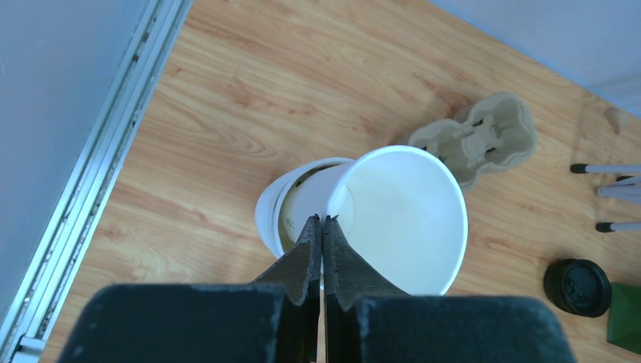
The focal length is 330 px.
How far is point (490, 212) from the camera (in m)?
0.546
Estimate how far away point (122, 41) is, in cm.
43.8
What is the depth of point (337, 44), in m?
0.492
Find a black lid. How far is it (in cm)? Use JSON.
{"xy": [575, 280], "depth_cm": 54.2}
